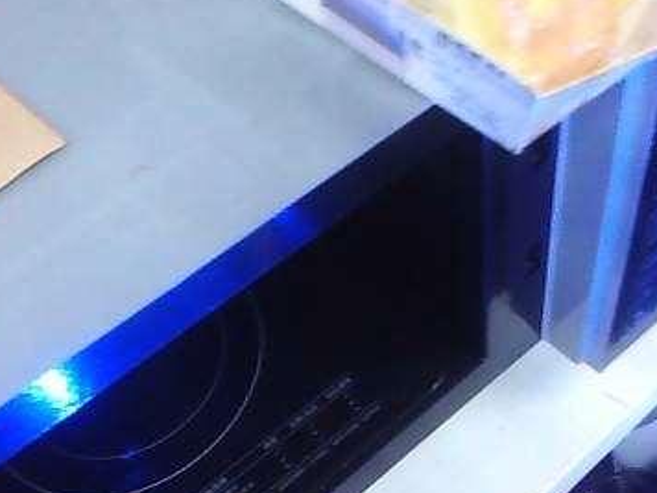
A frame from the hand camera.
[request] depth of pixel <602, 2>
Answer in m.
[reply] 0.223
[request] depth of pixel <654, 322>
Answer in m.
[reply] 0.469
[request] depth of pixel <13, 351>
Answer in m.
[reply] 0.230
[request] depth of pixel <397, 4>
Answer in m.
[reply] 0.236
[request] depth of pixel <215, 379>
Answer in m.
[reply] 0.460
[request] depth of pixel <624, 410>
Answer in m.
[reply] 0.471
